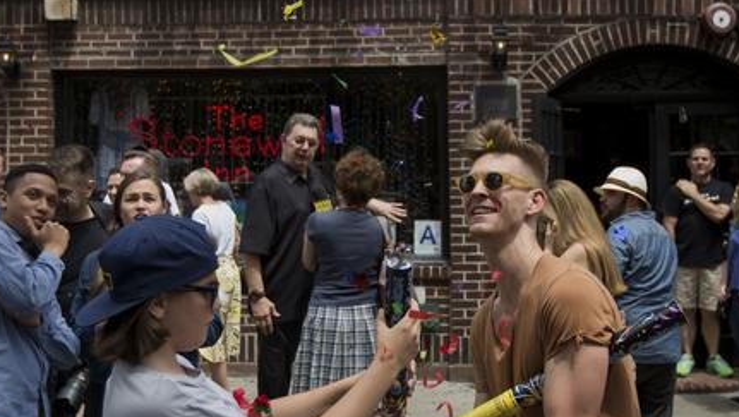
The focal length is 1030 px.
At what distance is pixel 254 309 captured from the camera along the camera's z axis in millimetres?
5951

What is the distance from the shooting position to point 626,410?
255 centimetres

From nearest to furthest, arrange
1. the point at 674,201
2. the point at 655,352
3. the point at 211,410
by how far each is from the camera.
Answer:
the point at 211,410 → the point at 655,352 → the point at 674,201

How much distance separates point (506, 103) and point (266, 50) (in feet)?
7.03

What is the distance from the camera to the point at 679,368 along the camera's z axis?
8.43 meters

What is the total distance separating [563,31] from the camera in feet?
29.0

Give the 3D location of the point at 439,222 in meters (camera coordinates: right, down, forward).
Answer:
(0.63, 0.12, 9.16)

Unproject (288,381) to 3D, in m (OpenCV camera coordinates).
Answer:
(-0.49, 1.05, 6.27)

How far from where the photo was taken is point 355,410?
2.25m

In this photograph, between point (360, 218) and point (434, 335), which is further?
point (434, 335)

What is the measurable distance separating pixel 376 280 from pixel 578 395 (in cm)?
348

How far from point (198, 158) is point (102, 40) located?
4.34 feet

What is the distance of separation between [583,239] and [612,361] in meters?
0.91

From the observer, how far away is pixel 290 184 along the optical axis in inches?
245

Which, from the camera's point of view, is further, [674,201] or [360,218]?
[674,201]

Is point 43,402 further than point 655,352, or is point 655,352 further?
point 655,352

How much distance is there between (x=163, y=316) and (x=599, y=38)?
7174 mm

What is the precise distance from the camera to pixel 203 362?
642 cm

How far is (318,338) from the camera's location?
5.69 metres

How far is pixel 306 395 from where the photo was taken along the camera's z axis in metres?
2.64

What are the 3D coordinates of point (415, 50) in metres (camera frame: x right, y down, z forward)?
(0.40, -1.37, 8.95)

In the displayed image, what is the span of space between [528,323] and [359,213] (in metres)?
3.24

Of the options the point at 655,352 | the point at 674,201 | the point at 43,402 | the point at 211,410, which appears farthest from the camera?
the point at 674,201
